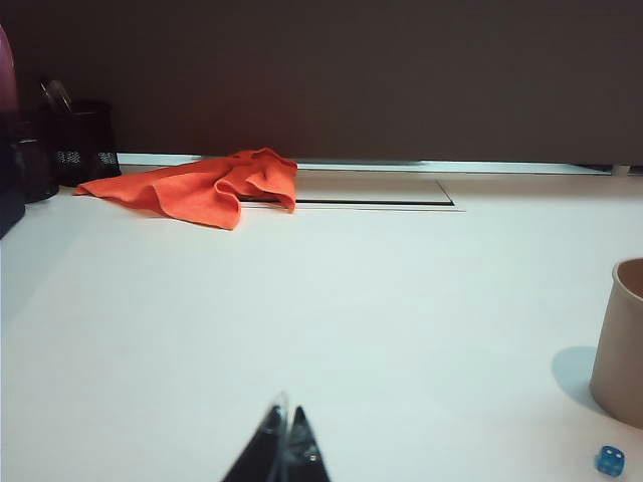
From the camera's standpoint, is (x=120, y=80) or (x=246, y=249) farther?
(x=120, y=80)

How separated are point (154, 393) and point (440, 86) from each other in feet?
1.822

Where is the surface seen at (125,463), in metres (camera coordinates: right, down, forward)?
(-0.116, 0.126, 0.260)

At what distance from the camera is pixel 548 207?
0.623 metres

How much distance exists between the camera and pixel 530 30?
2.066 feet

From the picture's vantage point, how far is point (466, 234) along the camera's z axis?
54.0 centimetres

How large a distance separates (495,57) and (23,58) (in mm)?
650

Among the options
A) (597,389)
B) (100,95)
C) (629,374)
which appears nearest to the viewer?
(629,374)

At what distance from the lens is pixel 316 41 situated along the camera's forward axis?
0.623m

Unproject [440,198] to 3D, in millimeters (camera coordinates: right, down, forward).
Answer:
(155, -62, 639)

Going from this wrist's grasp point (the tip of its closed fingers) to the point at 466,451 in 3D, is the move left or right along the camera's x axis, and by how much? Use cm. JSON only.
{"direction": "right", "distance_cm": 9.1}

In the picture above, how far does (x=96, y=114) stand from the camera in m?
0.616

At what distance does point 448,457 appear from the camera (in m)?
0.272

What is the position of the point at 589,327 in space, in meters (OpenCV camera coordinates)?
(0.220, 0.073, 0.390)

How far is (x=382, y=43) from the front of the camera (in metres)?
0.629

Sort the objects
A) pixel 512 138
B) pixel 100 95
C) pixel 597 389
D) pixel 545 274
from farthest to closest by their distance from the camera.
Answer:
1. pixel 512 138
2. pixel 100 95
3. pixel 545 274
4. pixel 597 389

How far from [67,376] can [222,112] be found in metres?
0.449

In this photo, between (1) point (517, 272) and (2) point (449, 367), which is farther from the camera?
(1) point (517, 272)

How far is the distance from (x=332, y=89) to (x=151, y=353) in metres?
0.458

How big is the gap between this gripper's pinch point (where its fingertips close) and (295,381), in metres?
0.235

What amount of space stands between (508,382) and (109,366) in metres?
0.286

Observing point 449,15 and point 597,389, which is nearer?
point 597,389

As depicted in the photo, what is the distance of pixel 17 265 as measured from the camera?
0.442 metres

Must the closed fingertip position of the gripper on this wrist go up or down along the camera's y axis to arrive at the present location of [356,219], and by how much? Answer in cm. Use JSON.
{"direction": "up", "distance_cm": 6.6}

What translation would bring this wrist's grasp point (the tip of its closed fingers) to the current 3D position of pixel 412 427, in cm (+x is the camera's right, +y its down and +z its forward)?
(6.1, 7.9, 19.5)

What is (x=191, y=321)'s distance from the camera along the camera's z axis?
1.233ft

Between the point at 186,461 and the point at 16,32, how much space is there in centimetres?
62.4
